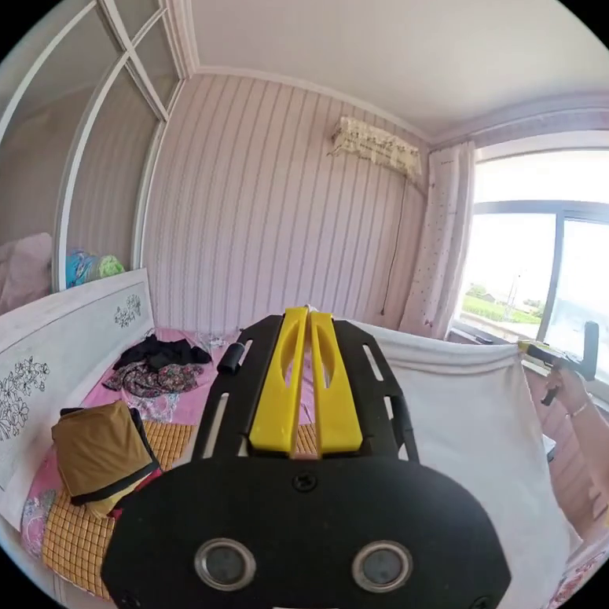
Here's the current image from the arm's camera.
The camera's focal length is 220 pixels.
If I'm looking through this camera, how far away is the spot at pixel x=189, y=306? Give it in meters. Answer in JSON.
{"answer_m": 1.83}
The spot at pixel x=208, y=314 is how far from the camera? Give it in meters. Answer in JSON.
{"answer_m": 1.90}
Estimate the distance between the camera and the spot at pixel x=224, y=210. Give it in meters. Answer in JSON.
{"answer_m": 1.71}
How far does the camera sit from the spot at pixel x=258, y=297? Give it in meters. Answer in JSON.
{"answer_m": 1.98}
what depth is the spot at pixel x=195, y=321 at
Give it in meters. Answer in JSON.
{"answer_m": 1.87}
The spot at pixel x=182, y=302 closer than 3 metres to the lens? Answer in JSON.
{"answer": true}
